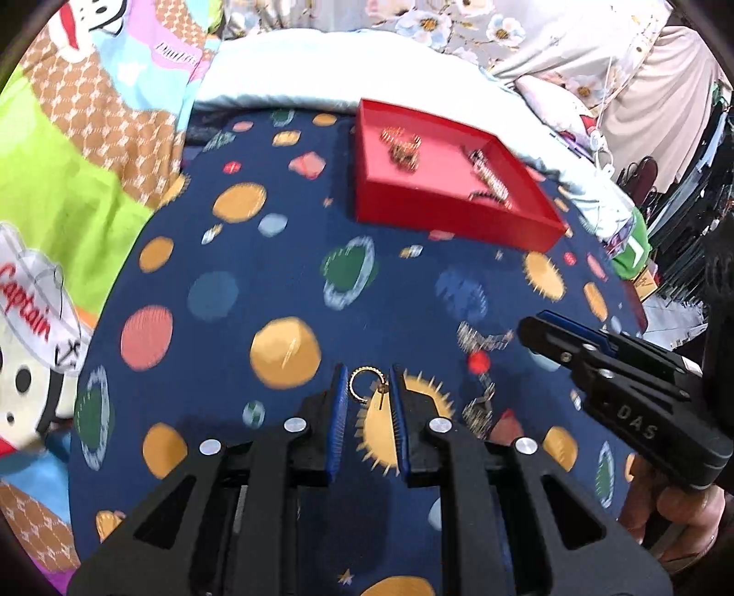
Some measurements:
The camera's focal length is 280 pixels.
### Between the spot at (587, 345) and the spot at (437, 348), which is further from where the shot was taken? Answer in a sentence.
The spot at (437, 348) is farther.

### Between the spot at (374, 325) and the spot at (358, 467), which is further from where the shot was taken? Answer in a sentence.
The spot at (374, 325) is farther.

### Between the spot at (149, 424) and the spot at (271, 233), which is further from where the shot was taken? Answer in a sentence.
The spot at (271, 233) is farther.

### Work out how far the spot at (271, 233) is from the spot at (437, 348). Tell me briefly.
Around 167 mm, point to point.

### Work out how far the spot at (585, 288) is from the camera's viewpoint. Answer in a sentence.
It's 299 mm away.

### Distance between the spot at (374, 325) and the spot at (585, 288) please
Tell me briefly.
Roughly 307 mm.

